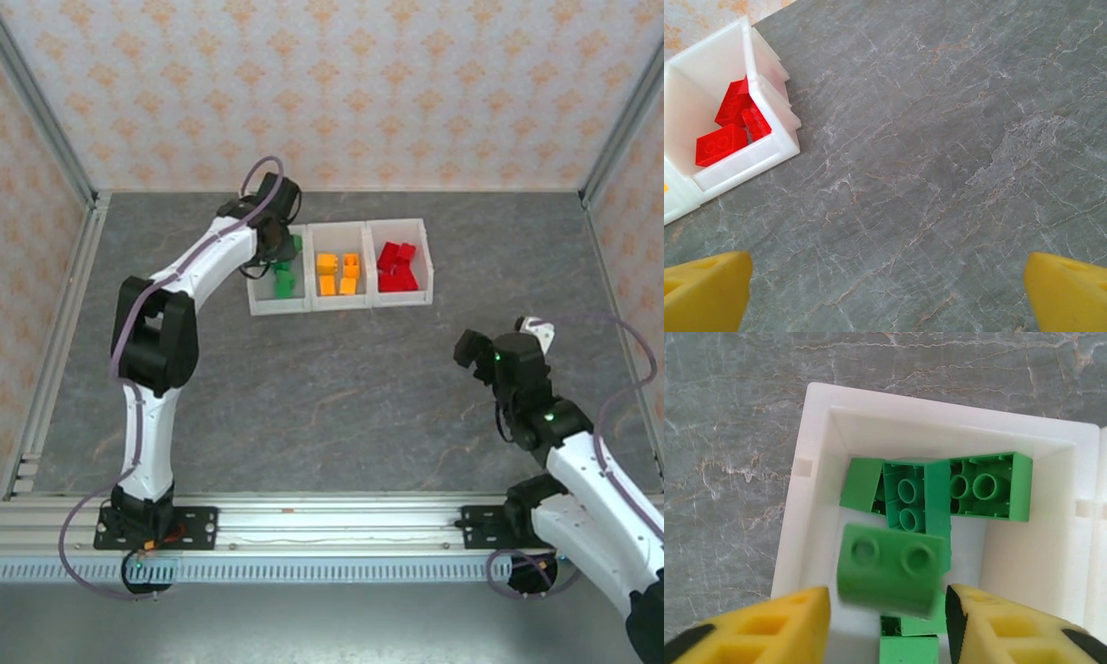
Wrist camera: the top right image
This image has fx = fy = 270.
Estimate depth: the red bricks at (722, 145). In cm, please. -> 28.1 cm
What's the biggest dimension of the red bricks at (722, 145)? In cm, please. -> 5.5 cm
